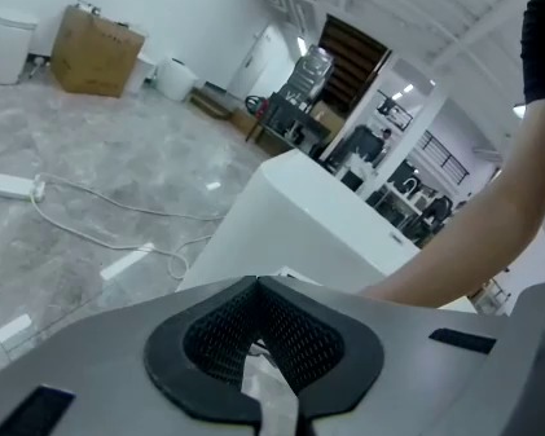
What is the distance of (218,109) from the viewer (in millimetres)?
2837

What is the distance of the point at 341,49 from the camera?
285.7cm

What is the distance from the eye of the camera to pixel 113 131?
98.8cm

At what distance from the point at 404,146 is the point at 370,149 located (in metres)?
0.533

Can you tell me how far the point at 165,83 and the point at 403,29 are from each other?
3.615 m

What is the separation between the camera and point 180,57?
2181 mm

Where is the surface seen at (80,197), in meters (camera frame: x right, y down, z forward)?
(-0.785, -0.052, 0.595)

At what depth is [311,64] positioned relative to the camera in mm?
2663

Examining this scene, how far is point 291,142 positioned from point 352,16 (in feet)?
7.782

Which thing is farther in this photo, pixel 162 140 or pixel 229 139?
pixel 229 139

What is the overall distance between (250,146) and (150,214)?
2194 millimetres

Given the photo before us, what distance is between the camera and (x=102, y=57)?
0.892 m

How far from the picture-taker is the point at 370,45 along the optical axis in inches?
99.56

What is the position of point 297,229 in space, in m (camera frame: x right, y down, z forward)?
(0.049, 0.024, 0.396)

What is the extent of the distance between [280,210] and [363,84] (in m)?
4.417

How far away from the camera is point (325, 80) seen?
289.1cm

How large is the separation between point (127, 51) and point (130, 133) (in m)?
0.841

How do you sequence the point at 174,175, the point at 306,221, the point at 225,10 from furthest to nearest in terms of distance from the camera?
the point at 225,10 > the point at 174,175 > the point at 306,221

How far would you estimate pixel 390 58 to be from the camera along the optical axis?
246.4 cm

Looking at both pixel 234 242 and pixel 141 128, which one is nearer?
pixel 234 242

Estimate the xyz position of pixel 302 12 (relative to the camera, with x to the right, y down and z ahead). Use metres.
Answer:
(0.689, -3.827, 2.490)

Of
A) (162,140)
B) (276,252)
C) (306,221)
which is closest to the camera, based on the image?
(306,221)
